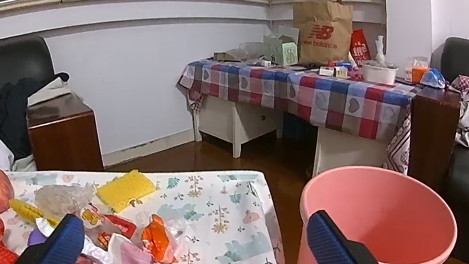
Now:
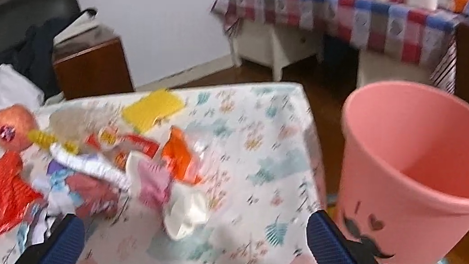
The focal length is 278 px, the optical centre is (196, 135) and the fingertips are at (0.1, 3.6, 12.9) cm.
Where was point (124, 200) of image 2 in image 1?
out of view
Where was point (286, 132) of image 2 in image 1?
[250, 217]
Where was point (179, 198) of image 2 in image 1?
out of view
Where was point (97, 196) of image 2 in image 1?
out of view
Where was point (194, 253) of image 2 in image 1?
out of view
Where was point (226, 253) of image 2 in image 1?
out of view
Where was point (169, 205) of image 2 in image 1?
out of view
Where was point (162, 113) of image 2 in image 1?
[136, 195]
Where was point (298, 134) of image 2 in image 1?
[261, 219]
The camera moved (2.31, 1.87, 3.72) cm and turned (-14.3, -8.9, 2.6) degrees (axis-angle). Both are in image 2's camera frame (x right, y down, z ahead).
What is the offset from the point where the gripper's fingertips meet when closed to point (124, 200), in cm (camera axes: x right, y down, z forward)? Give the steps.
Same point in image 1: out of view, so can't triangulate
Depth by eye ≈ 27.2 cm
Right of the camera ≈ -7.4 cm
Down from the camera ≈ 6.6 cm
Offset = (right, down, depth) − fingertips = (-7.4, 6.6, 27.2) − (0.1, 3.6, 12.9) = (-7.5, 3.0, 14.3) cm
Would the fingertips close on that exact spot? no
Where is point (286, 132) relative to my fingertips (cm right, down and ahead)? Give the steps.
Same point in image 1: (250, 217)
Lens distortion: too large to triangulate
Depth by eye ≈ 30.7 cm
Right of the camera ≈ 10.4 cm
Down from the camera ≈ -0.4 cm
Offset = (right, down, depth) − fingertips = (10.4, -0.4, 30.7) − (0.1, 3.6, 12.9) = (10.3, -4.0, 17.8) cm
Would the fingertips close on that exact spot? no
